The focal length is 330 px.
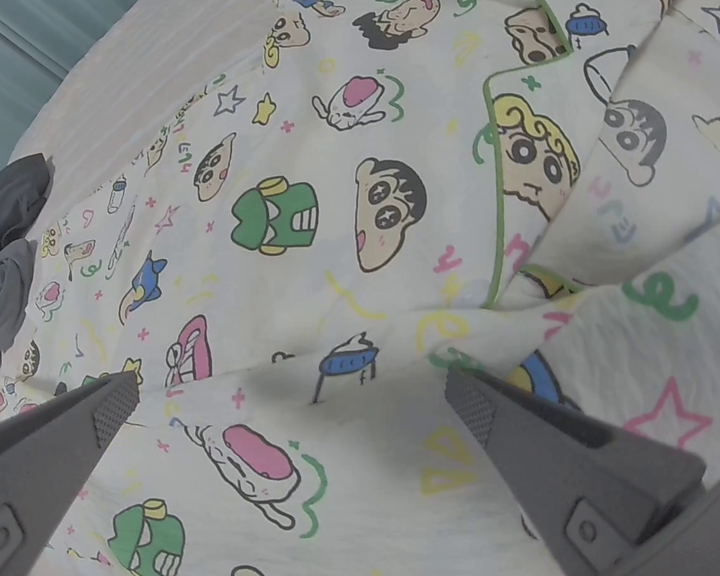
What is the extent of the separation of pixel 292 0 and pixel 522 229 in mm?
227

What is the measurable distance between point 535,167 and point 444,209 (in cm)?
3.7

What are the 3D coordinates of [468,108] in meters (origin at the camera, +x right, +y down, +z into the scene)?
(0.050, -0.074, 0.128)

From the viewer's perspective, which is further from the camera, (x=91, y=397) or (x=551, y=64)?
(x=551, y=64)

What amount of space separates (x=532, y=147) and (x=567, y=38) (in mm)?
61

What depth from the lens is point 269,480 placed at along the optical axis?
12.1 centimetres

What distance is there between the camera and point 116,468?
141 millimetres

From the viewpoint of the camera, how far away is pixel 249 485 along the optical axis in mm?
122

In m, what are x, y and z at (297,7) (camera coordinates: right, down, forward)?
(-0.035, -0.197, 0.176)

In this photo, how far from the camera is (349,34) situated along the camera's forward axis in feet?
0.562

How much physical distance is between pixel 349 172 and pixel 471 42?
0.306ft

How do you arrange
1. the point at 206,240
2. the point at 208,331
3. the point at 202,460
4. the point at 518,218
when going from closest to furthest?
the point at 518,218 < the point at 202,460 < the point at 208,331 < the point at 206,240

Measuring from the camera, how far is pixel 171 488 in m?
0.130

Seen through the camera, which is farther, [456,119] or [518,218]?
[456,119]

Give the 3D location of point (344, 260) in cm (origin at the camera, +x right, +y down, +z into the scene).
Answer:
(-0.6, -1.2, 14.5)

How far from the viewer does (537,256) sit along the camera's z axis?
0.369 feet

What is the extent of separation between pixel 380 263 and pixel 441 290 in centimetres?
2.7

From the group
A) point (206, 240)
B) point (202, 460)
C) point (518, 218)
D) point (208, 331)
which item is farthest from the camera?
point (206, 240)

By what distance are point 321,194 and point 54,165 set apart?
591mm

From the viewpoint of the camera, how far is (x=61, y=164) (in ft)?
1.243

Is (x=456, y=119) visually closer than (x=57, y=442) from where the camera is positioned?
No

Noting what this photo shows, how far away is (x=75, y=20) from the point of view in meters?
0.711

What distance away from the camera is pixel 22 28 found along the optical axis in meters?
0.595
